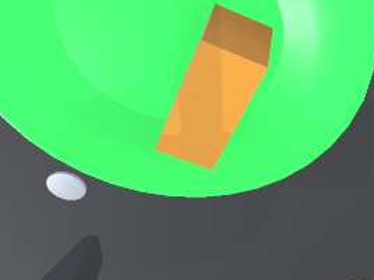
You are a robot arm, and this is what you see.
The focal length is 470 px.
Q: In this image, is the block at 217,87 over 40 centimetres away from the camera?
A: Nope
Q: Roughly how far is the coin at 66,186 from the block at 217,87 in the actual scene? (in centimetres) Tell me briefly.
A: Around 16.5 centimetres, point to point.
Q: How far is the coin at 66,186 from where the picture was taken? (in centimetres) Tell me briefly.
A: Maybe 33.6 centimetres.
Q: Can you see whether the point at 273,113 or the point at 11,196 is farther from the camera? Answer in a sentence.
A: It would be the point at 11,196.
